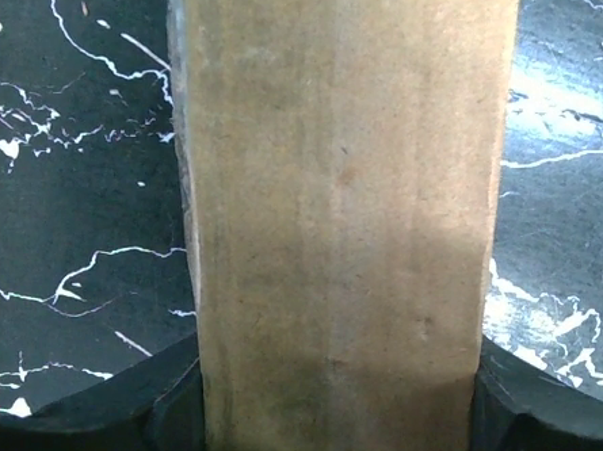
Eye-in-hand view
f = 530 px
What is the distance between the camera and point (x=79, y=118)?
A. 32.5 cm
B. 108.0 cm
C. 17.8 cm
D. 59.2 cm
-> C
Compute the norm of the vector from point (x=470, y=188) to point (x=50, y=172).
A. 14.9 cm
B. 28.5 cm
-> A
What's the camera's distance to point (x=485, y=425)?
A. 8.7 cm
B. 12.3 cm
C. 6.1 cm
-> A
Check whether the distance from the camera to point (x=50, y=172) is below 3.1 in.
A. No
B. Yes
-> A
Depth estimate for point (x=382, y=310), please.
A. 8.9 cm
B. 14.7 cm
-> A
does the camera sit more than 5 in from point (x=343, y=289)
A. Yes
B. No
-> B
